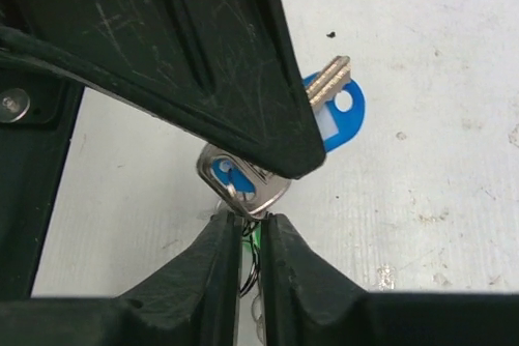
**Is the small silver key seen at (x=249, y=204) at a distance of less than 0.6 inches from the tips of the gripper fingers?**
no

